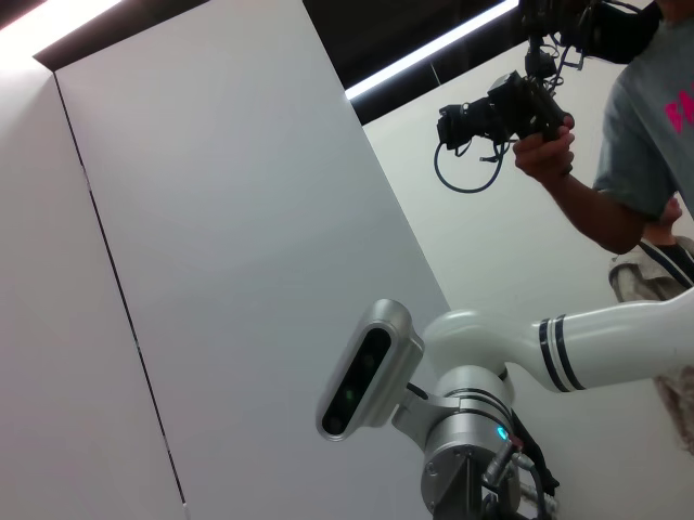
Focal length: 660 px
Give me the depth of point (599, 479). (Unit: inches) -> ~84.5in
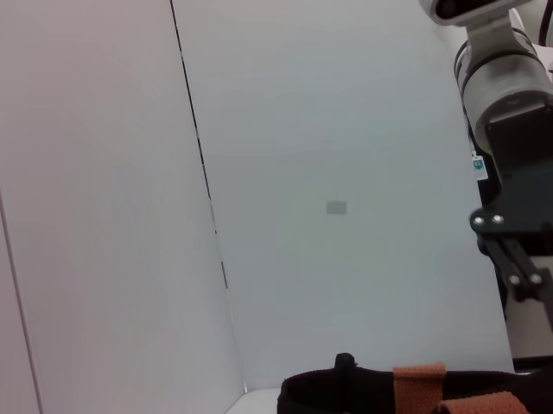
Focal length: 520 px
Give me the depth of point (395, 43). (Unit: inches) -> ~30.9in
